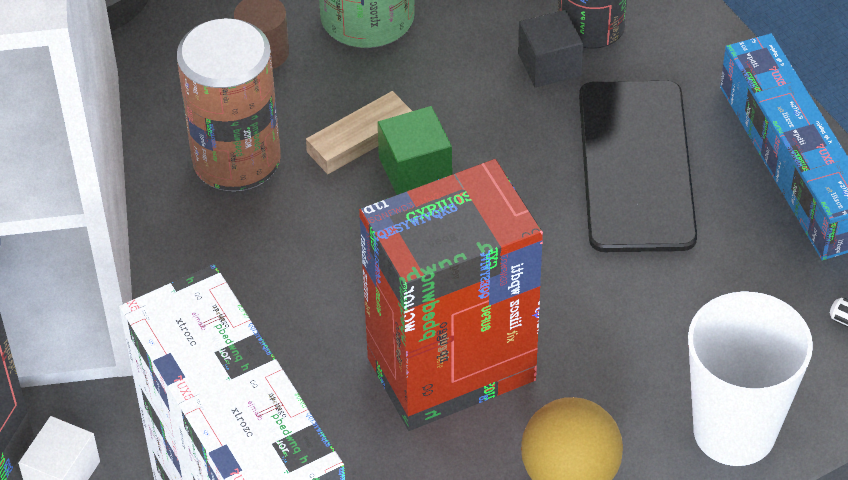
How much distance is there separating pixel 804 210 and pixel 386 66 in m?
0.34

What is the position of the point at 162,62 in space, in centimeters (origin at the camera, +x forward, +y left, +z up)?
(173.1, 20.2, 13.7)

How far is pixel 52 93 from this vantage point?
4.826ft

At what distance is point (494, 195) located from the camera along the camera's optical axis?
1429 mm

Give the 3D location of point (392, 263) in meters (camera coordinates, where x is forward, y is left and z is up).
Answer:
(1.396, 0.020, -0.015)

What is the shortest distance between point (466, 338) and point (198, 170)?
29.0 cm

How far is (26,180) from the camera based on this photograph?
142.5cm

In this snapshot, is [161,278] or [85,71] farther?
[161,278]

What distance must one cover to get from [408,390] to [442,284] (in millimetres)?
105

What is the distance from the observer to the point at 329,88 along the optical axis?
5.616 feet

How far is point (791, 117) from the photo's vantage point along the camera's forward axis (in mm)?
1624

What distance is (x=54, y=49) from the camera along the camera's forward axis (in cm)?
128.9

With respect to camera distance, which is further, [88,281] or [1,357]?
[88,281]

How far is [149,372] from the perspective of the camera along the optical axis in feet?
4.32

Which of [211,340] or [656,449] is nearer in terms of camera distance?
[211,340]

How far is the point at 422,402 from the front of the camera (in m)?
1.50

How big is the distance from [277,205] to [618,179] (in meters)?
0.25

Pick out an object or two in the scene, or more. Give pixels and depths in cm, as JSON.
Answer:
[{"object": "box", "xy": [790, 139], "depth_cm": 161.1}, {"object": "can", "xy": [229, 104], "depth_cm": 157.0}]
